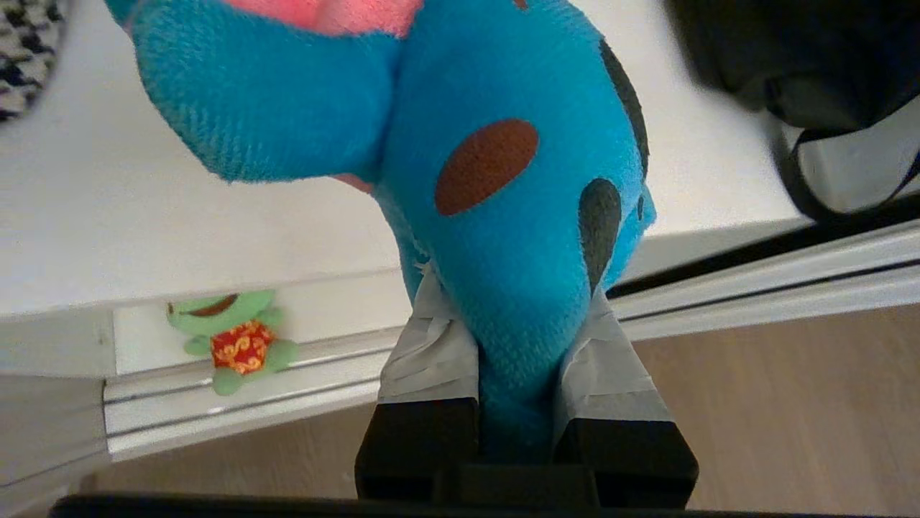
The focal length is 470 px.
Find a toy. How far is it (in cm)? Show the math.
Location: (231, 322)
Edge pixels: (190, 353), (278, 309)
Size in pixels = √((278 − 190)² + (353 − 309)²) = 98 px
True size ≈ 12.7 cm
Distance from the camera = focal length × true size / size in pixels = 470 × 12.7 / 98 = 60.9 cm
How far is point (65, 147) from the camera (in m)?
0.24
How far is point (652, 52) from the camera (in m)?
0.44
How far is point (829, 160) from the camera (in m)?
0.43
